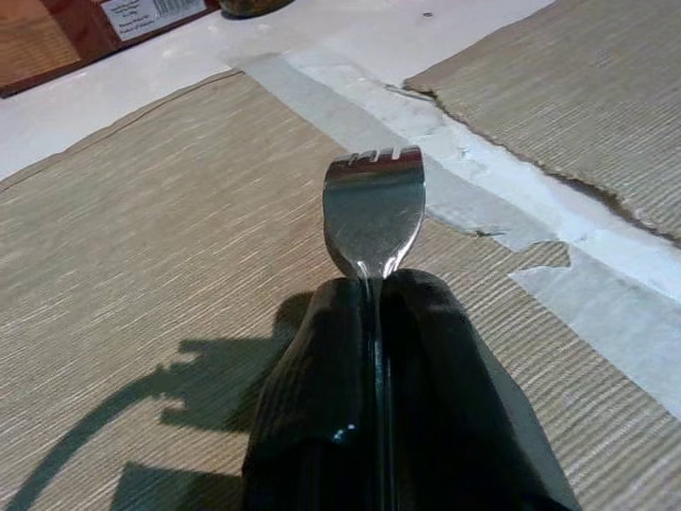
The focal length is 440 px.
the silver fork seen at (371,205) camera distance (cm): 12.6
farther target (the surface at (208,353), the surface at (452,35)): surface at (452,35)
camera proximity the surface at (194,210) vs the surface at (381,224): surface at (381,224)
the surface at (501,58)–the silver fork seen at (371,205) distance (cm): 10.2
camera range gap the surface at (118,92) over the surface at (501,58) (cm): 8.2
